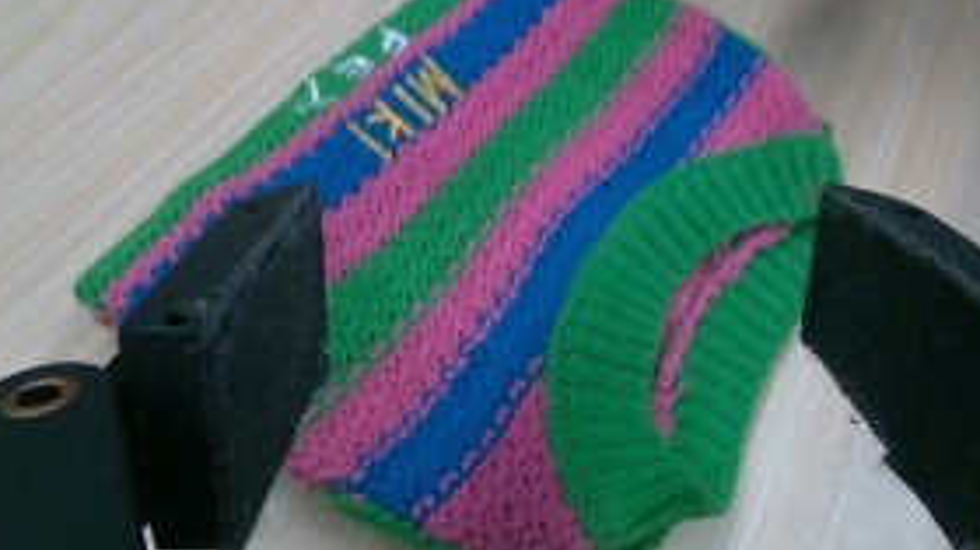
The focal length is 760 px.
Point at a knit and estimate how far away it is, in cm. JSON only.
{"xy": [565, 155], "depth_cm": 19.1}
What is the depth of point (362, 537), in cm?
15.1
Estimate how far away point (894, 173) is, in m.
0.216
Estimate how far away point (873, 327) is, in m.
0.088
